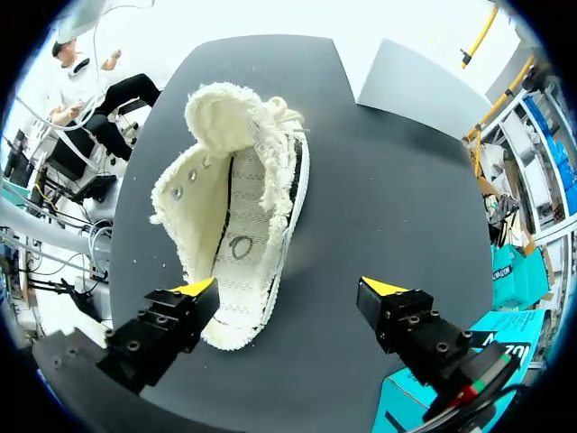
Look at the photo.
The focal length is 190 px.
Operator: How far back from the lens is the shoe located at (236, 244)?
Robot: 19 cm
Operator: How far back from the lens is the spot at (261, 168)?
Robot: 22 cm
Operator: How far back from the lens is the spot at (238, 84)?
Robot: 28 cm
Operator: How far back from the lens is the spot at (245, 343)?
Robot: 13 cm
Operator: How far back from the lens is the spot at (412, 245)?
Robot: 21 cm
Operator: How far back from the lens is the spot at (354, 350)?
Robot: 17 cm
